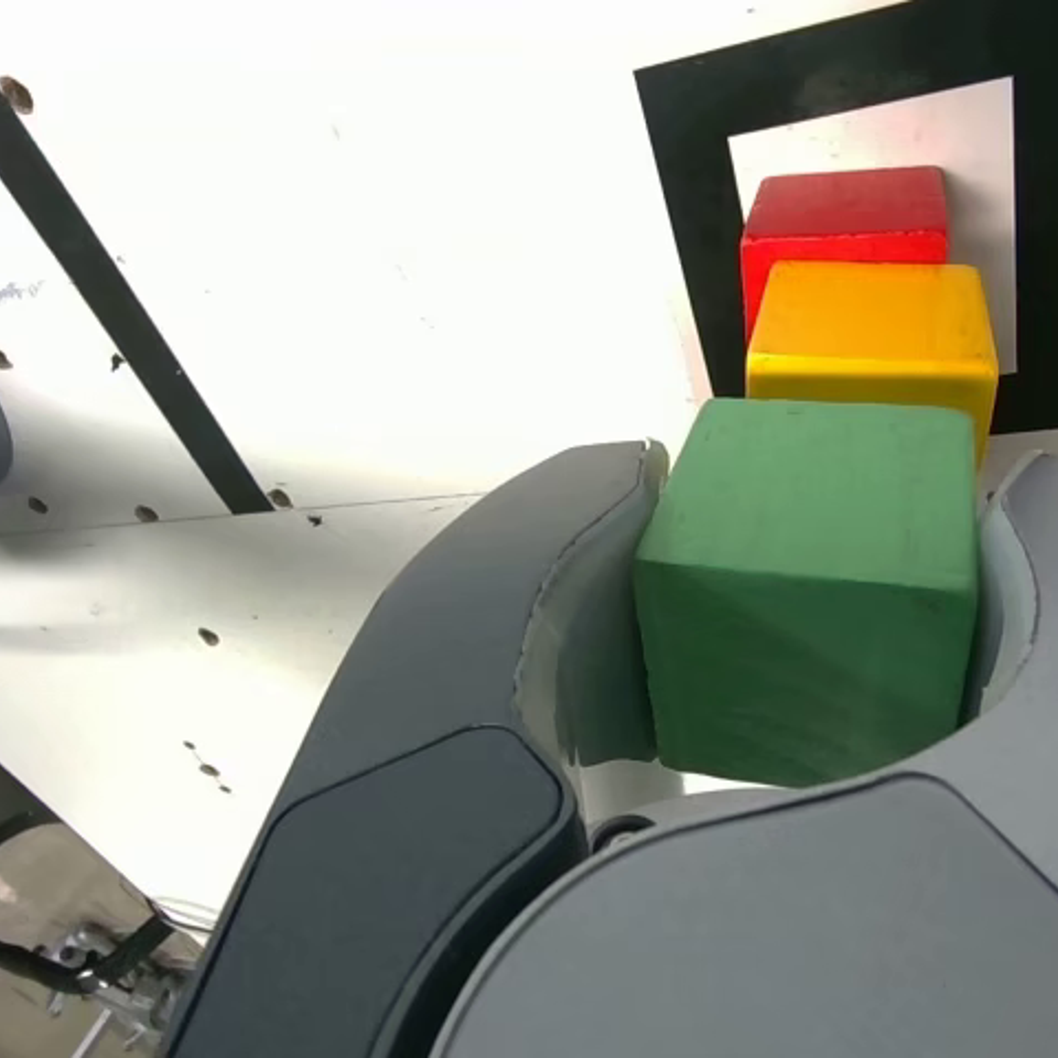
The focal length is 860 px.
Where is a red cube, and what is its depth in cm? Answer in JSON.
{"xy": [845, 214], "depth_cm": 17.6}
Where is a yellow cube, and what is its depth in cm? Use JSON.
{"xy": [873, 331], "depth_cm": 14.6}
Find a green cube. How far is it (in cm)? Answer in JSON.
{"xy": [812, 587], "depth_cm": 9.4}
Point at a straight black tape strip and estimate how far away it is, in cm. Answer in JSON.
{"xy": [102, 289], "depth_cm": 26.4}
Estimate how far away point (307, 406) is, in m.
0.276
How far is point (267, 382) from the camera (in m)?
0.273
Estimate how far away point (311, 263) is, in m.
0.243
